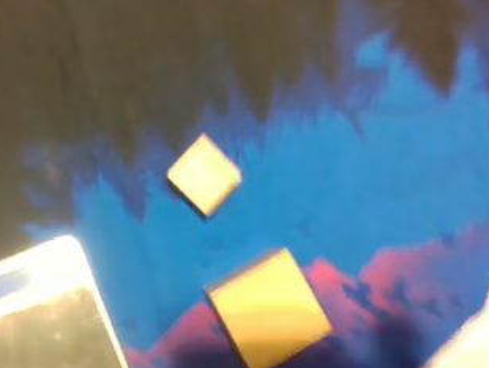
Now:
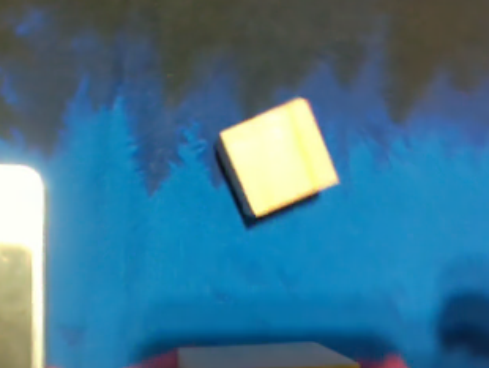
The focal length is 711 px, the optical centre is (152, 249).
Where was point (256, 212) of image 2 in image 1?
[204, 210]
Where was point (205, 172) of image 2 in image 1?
[167, 197]
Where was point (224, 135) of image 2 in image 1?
[169, 172]
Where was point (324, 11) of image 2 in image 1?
[195, 78]
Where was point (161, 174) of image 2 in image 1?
[142, 208]
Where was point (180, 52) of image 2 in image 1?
[124, 135]
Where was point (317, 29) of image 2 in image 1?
[196, 89]
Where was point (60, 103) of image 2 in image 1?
[67, 192]
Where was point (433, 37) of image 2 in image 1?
[262, 66]
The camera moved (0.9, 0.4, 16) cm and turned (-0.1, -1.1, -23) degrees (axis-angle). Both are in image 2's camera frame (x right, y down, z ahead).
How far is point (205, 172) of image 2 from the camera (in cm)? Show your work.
In image 1: (167, 197)
Lens distortion: small
Corrected for the turn = (167, 197) rotated by (0.1, 1.1, 23) degrees = (200, 208)
Parallax in y = 208 - 172 = 36 px
Pixels from centre = 208 - 249 = -41 px
Depth = (focal length * move down - pixels from centre * move ahead) / parallax = (711 * 0.4 - (-41) * 16) / 36 = (284.4 - (-656)) / 36 = 940.4 / 36 = 26.1 cm
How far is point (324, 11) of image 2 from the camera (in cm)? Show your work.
In image 1: (195, 78)
Lens distortion: small
Corrected for the turn = (195, 78) rotated by (0.1, 1.1, 23) degrees = (272, 110)
Parallax in y = 110 - 11 = 99 px
Pixels from centre = 110 - 249 = -139 px
Depth = (focal length * move down - pixels from centre * move ahead) / parallax = (711 * 0.4 - (-139) * 16) / 99 = (284.4 - (-2224)) / 99 = 2508.4 / 99 = 25.3 cm
